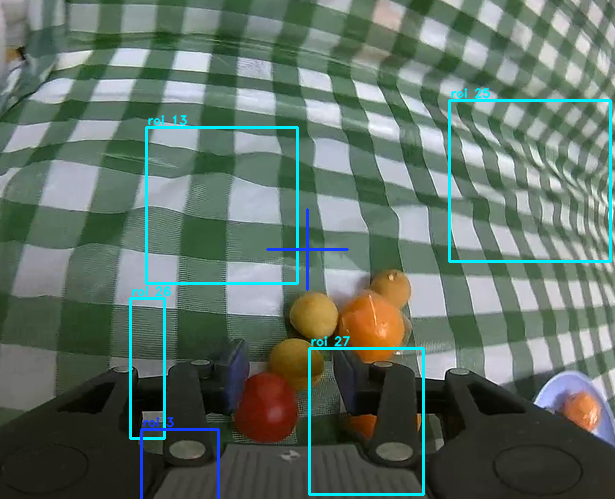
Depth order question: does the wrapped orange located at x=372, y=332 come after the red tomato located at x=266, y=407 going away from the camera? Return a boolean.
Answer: True
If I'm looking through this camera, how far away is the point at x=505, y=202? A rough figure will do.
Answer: Approximately 34 centimetres.
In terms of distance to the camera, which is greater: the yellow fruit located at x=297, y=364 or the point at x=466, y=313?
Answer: The point at x=466, y=313.
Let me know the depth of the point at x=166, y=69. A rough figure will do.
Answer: Approximately 27 centimetres.
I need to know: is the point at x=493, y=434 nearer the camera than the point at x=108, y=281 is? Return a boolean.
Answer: True
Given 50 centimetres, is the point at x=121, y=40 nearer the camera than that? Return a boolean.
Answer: True
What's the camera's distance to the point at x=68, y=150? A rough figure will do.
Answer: Approximately 19 centimetres.
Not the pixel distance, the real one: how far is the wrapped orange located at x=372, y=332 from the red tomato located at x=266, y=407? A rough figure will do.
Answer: Approximately 7 centimetres.
